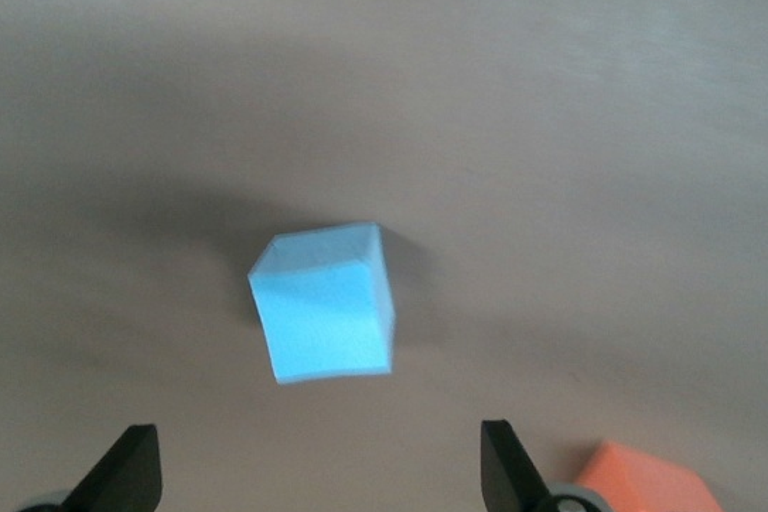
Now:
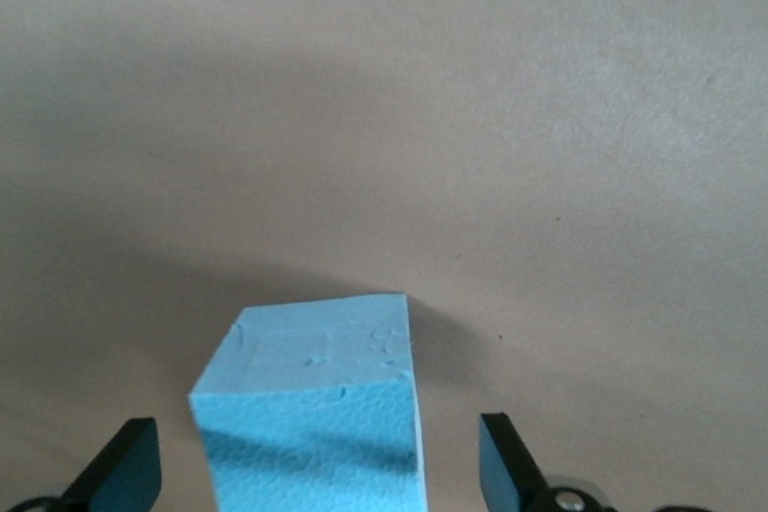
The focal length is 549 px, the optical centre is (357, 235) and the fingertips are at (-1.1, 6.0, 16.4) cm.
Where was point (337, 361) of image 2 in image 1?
[331, 258]
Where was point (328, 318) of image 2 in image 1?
[326, 239]
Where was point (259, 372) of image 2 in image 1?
[285, 263]
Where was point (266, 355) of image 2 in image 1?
[289, 255]
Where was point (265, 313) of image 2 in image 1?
[287, 237]
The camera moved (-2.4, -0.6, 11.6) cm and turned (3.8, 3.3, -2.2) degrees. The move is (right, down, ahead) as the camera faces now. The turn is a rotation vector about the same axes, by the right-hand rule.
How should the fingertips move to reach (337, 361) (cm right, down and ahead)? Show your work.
Same point in image 1: (331, 258)
Lens distortion: small
Corrected for the turn = (331, 258) rotated by (-3.8, -3.3, 2.2) degrees = (297, 293)
Parallax in y = 293 - 361 = -68 px
Pixels from centre = 293 - 235 = 58 px
Depth = (focal length * move down - pixels from centre * move ahead) / parallax = (549 * (-0.6) - 58 * 11.6) / (-68) = (-329.4 - 672.8) / (-68) = -1002.2 / (-68) = 14.7 cm
Right of the camera = (x - centre x) * depth / focal length = (337 - 357) * 14.7 / 549 = -0.5 cm
Down from the camera = (y - centre y) * depth / focal length = (361 - 235) * 14.7 / 549 = 3.4 cm
From the fingertips = (right, down, depth) - fingertips = (-0.5, 3.4, 14.7) - (-1.1, 6.0, 16.4) = (0.6, -2.6, -1.7) cm
Between the fingers? no
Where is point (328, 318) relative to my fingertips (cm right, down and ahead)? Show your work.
Same point in image 1: (326, 239)
Lens distortion: small
Corrected for the turn = (326, 239) rotated by (-3.8, -3.3, 2.2) degrees = (293, 274)
Parallax in y = 274 - 318 = -44 px
Pixels from centre = 274 - 235 = 39 px
Depth = (focal length * move down - pixels from centre * move ahead) / parallax = (549 * (-0.6) - 39 * 11.6) / (-44) = (-329.4 - 452.4) / (-44) = -781.8 / (-44) = 17.8 cm
Right of the camera = (x - centre x) * depth / focal length = (328 - 357) * 17.8 / 549 = -0.9 cm
Down from the camera = (y - centre y) * depth / focal length = (318 - 235) * 17.8 / 549 = 2.7 cm
From the fingertips = (right, down, depth) - fingertips = (-0.9, 2.7, 17.8) - (-1.1, 6.0, 16.4) = (0.2, -3.3, 1.4) cm
Between the fingers? no
